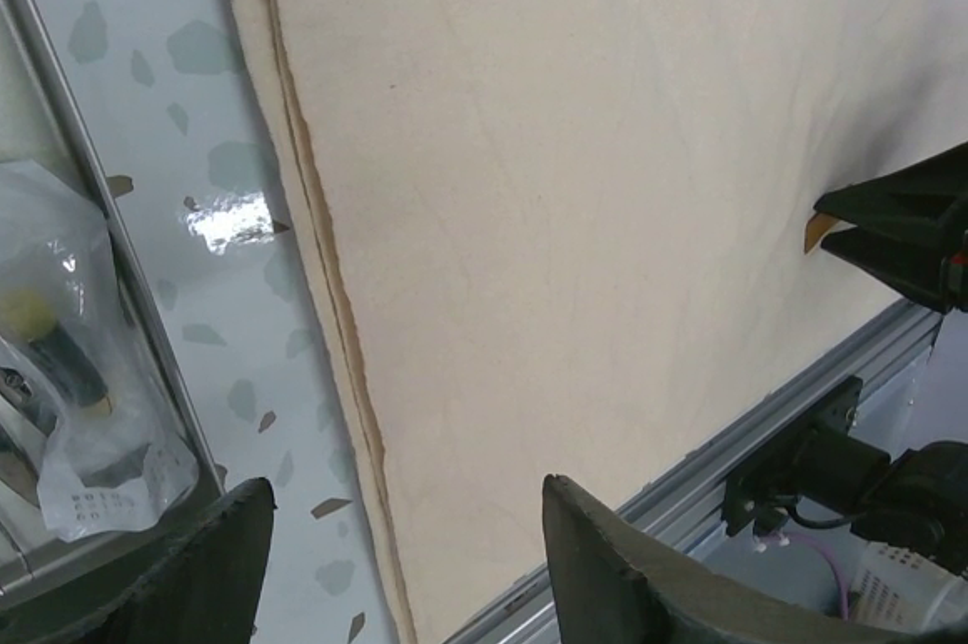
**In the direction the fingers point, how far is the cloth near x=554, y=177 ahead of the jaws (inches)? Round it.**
About 6 in.

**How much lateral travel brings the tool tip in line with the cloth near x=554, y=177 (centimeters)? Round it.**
Right 5 cm.

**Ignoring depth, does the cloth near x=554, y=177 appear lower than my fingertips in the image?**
No.

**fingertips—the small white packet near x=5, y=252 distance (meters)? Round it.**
About 0.11 m.

